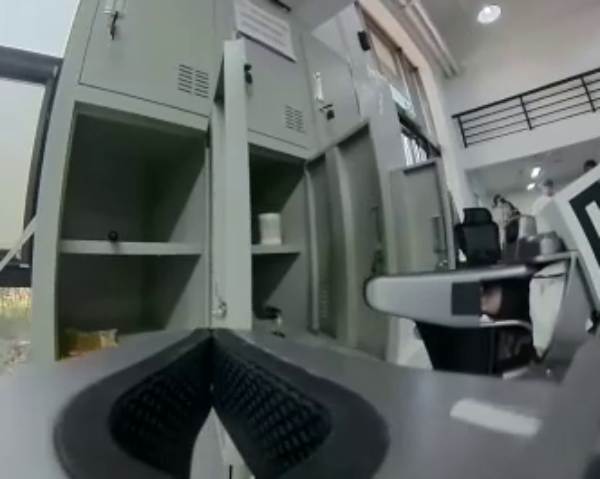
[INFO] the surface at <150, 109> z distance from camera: 36.9 centimeters
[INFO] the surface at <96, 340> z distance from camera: 39.5 centimeters
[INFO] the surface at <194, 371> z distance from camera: 9.4 centimeters
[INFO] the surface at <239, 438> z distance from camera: 9.4 centimeters
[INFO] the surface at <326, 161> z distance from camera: 59.4 centimeters
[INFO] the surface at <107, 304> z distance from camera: 61.6 centimeters
